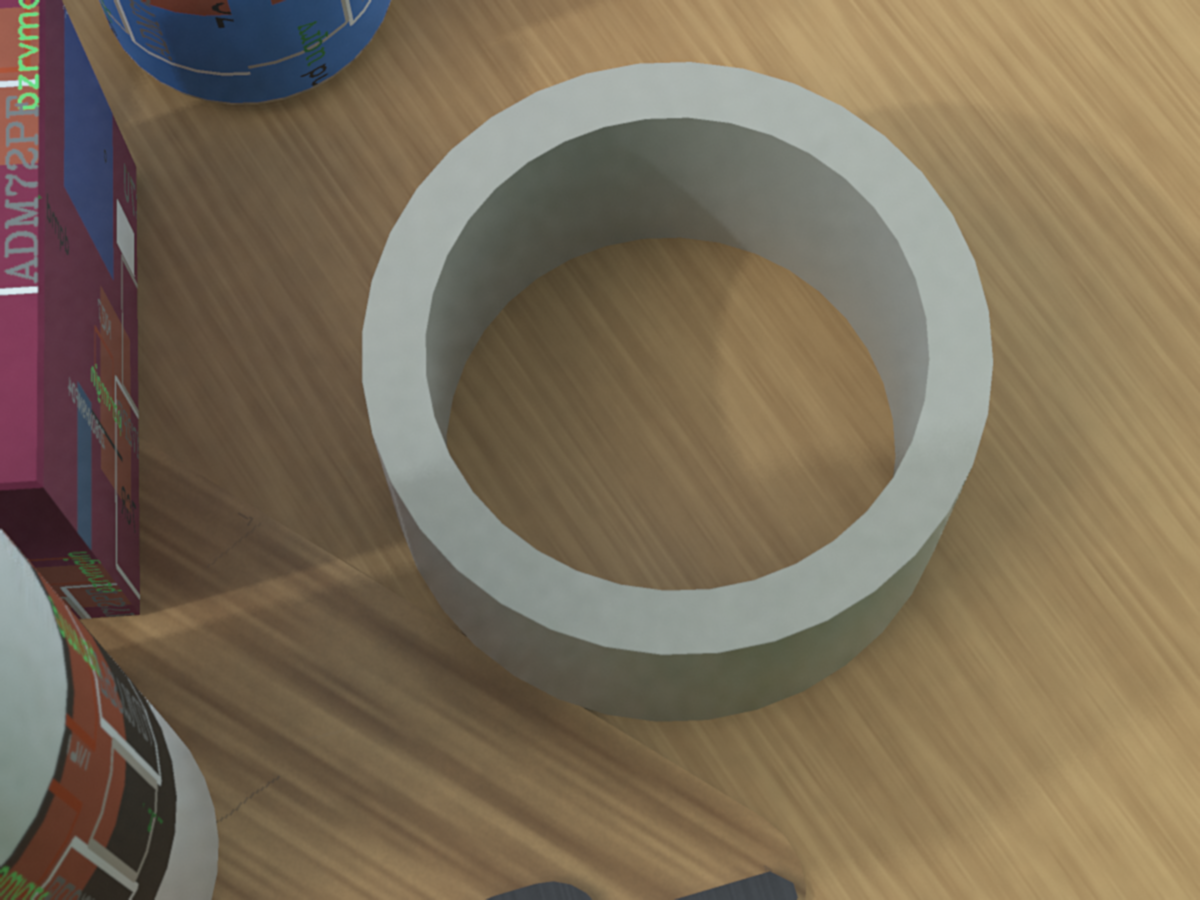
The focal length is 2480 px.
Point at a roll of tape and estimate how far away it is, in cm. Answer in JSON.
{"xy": [703, 185], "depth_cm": 40.8}
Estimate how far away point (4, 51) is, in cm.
36.1
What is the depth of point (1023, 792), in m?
0.401
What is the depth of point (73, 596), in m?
0.396
